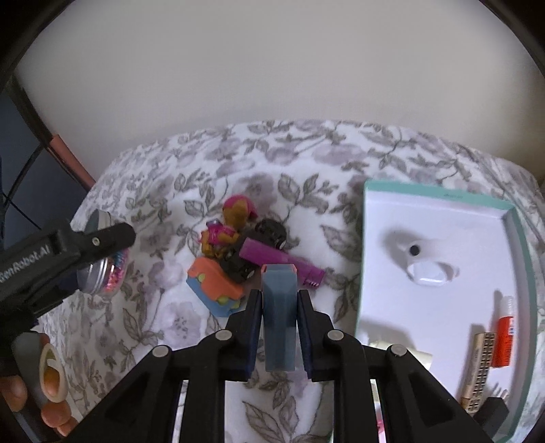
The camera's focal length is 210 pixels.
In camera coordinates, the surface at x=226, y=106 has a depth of 375 mm.
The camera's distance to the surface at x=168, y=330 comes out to 206 mm.
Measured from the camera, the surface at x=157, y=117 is 444 mm away.
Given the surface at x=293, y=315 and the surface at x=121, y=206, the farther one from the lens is the surface at x=121, y=206.
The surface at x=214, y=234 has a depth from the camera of 227 mm.
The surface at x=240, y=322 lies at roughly 91 mm from the camera.
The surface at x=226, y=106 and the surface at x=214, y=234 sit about 320 mm from each other.
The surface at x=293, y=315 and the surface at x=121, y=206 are 459 mm apart.
